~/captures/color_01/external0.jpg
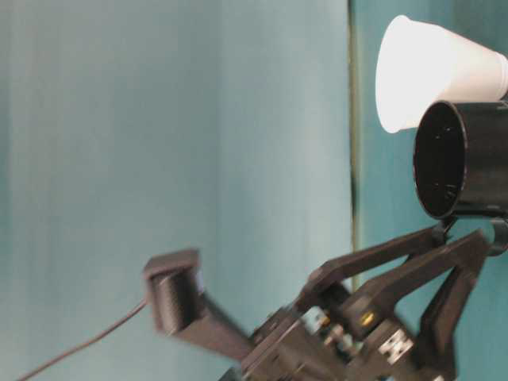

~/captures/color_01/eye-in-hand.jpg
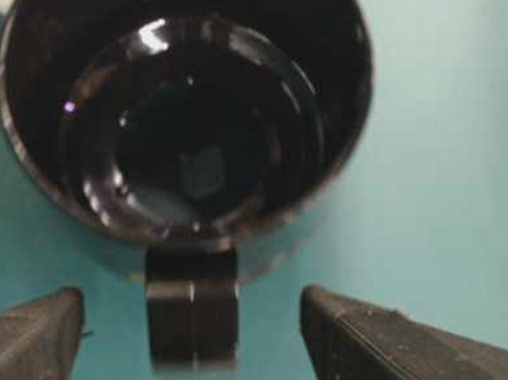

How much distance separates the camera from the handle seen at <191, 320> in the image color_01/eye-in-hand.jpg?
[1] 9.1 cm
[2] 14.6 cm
[2]
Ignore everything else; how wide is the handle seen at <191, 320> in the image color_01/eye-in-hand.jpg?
1.6 cm
